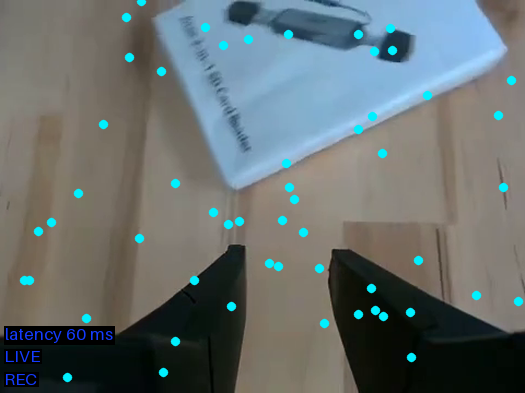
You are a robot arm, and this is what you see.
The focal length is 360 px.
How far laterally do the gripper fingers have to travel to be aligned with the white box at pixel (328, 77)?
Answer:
0.017 m right
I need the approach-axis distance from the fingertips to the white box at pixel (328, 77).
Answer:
About 0.051 m
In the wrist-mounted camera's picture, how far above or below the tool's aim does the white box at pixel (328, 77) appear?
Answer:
0.051 m up
